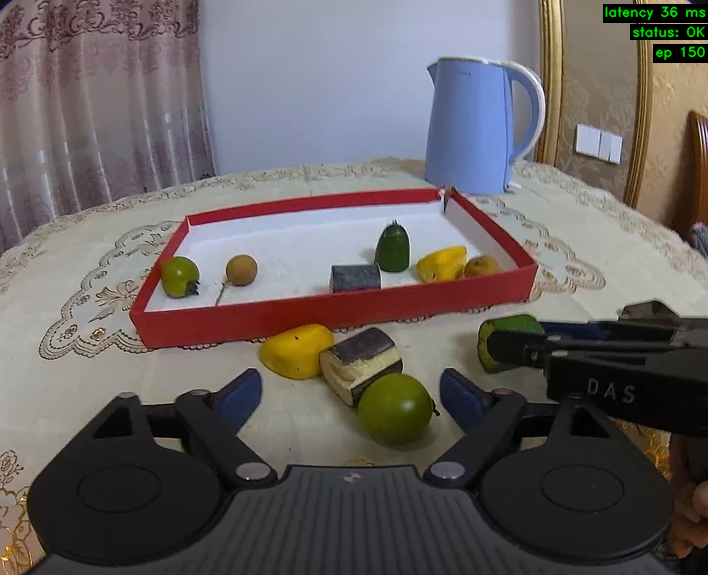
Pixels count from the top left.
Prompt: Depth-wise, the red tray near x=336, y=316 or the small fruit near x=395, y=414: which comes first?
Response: the small fruit

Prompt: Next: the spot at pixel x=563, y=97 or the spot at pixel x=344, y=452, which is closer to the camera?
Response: the spot at pixel x=344, y=452

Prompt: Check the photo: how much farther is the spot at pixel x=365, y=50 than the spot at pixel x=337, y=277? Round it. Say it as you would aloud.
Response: seventy-four centimetres

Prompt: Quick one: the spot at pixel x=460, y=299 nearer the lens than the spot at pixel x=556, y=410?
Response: no

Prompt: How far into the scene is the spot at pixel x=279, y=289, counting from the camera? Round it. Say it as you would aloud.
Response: twenty-seven centimetres

